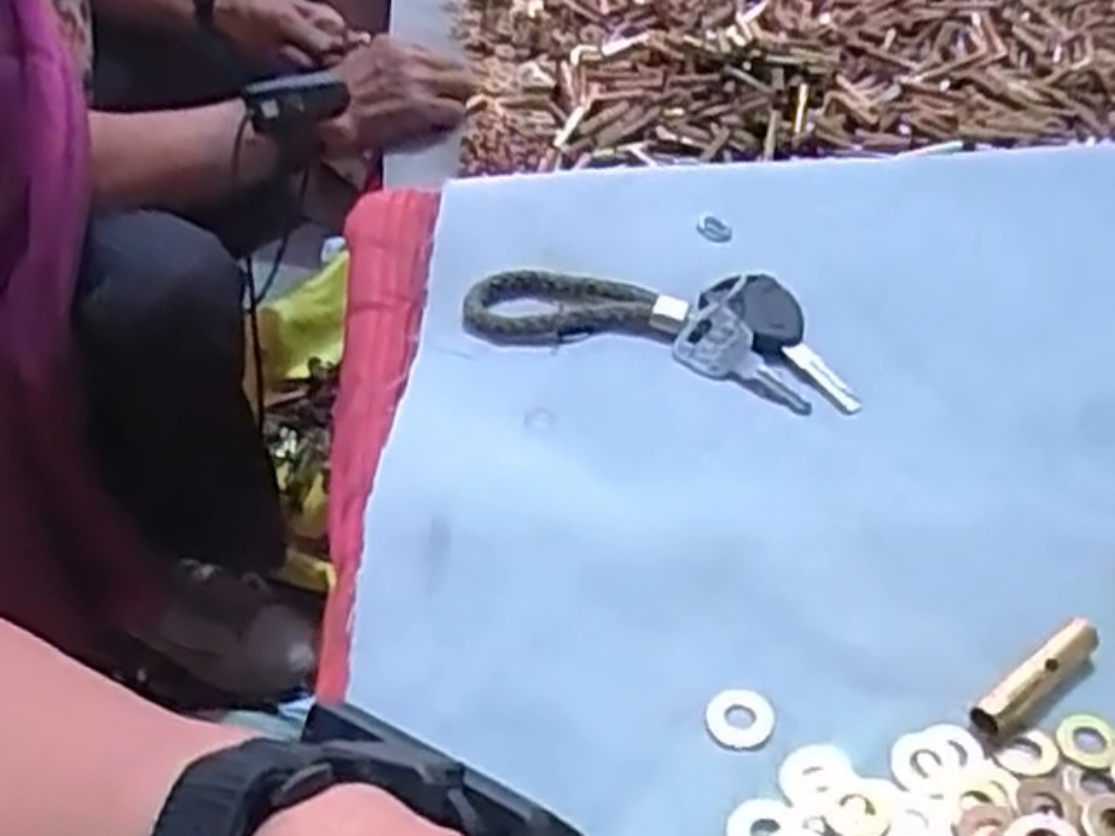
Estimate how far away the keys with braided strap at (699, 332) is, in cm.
40.9
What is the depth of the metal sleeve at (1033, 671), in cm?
30.6
